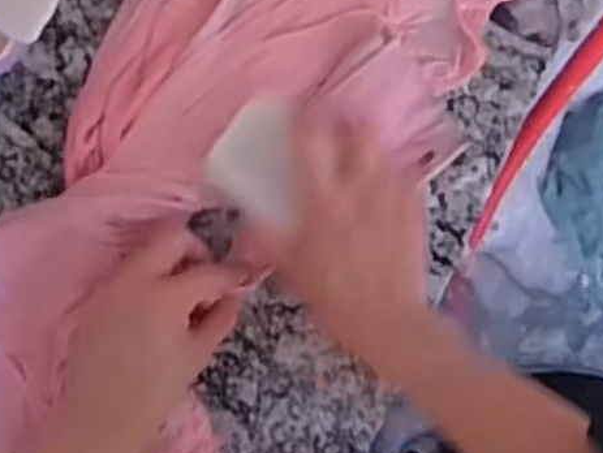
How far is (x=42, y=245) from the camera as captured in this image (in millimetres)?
591

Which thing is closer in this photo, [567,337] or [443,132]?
[443,132]

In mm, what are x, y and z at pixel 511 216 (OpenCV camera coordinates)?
(169, -8, 791)

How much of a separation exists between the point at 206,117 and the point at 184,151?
0.085 feet

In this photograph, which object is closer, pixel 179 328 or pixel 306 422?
pixel 179 328

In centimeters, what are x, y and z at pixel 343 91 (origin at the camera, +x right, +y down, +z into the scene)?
(2.7, -8.6, 62.4)

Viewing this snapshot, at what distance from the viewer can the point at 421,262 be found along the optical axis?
0.610 m

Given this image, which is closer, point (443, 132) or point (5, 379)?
point (5, 379)

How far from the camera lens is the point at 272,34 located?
0.630 metres

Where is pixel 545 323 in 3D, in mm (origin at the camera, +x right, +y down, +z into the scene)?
(196, 78, 794)

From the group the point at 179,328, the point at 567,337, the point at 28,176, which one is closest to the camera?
the point at 179,328

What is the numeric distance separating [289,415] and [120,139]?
0.206m

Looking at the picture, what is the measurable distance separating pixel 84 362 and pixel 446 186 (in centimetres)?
25.9

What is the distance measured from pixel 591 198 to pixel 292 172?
310 mm

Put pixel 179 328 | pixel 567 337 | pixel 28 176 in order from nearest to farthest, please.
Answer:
pixel 179 328 < pixel 28 176 < pixel 567 337

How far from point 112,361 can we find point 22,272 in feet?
0.264

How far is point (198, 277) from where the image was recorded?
57.0 cm

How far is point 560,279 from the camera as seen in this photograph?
79.0cm

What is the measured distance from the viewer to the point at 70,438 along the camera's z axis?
1.893 feet

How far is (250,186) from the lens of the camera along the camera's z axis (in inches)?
23.81

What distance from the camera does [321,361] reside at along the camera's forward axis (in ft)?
2.115

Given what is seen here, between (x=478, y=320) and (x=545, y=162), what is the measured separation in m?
0.139

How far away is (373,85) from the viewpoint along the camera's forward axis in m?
0.629
